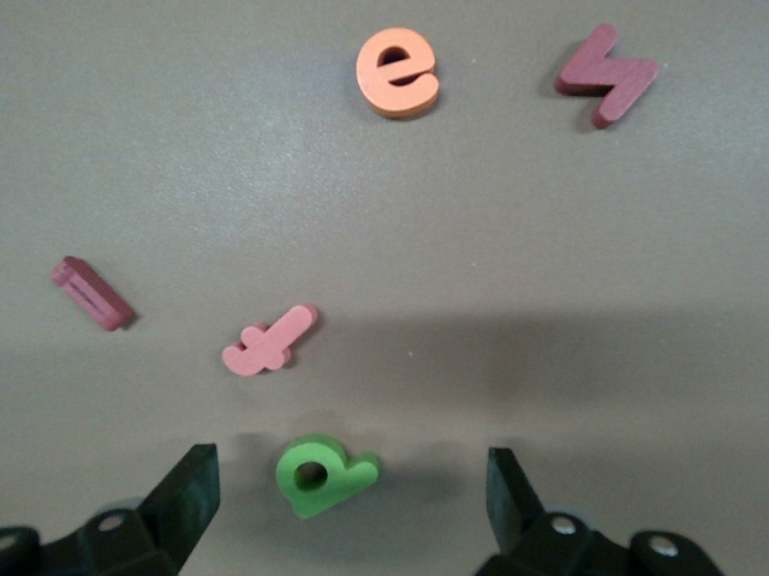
Splitting the image down the middle, would the left piece hold less or more of the dark red bar than the right piece?
=> more
Suppose the dark red bar and the dark red zigzag letter switched positions. On which side of the dark red zigzag letter would the dark red bar then be, right or left?
=> right
Pulling the dark red zigzag letter toward the side edge of the photo it's farthest from: left or right?
=> left
Would the dark red zigzag letter have a smaller row number than the dark red bar in an image array where row 0 is the top?
=> yes
